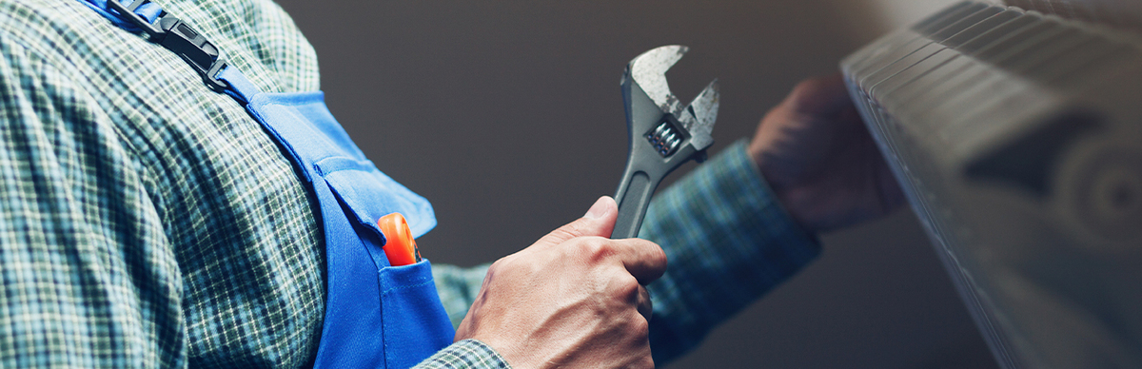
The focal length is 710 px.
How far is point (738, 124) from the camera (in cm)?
43.8
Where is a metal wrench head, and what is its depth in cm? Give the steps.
Pixel: (668, 101)
Edges: (639, 55), (713, 143)
Size in pixels = sqrt((713 - 639)^2 + (143 - 55)^2) = 115 px
Actual size: about 6.5 cm
Depth = focal length * actual size / size in pixels = 710 * 6.5 / 115 = 40.1 cm
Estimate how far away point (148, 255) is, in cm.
27.4
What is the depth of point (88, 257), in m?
0.258
